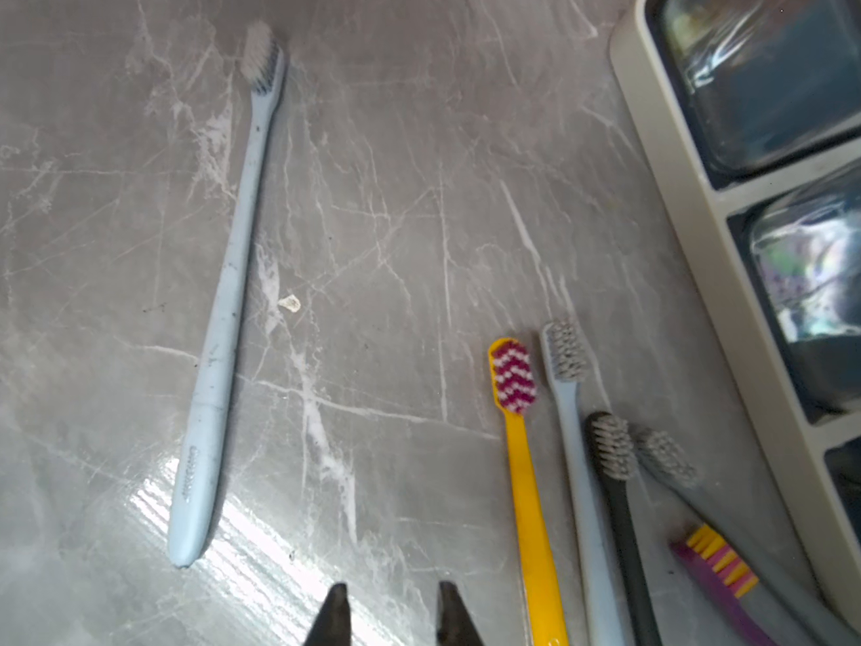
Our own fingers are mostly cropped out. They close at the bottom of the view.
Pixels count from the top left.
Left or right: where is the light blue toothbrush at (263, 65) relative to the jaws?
With respect to the fingers, the light blue toothbrush at (263, 65) is located on the left.

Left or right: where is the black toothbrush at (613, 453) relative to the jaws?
With respect to the fingers, the black toothbrush at (613, 453) is located on the right.

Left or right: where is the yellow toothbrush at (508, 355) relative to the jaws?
With respect to the fingers, the yellow toothbrush at (508, 355) is located on the right.

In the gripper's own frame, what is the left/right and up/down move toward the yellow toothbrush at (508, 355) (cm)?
The in-plane displacement from the gripper axis to the yellow toothbrush at (508, 355) amounts to 3.7 cm to the right and 2.3 cm up.

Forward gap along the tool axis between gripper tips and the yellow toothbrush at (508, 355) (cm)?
The approach-axis offset between the TCP and the yellow toothbrush at (508, 355) is 6.9 cm.

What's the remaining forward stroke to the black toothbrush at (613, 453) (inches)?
Depth-wise, along the approach, the black toothbrush at (613, 453) lies in front of the fingers by 2.1 in.

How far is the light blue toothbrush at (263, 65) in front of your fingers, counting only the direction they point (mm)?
The fingertips would draw level with the light blue toothbrush at (263, 65) after a forward move of 140 mm.

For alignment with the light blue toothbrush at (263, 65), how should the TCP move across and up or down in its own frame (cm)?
In the gripper frame, pointing the fingers straight at the light blue toothbrush at (263, 65) calls for a shift of 5.2 cm to the left and 10.6 cm up.

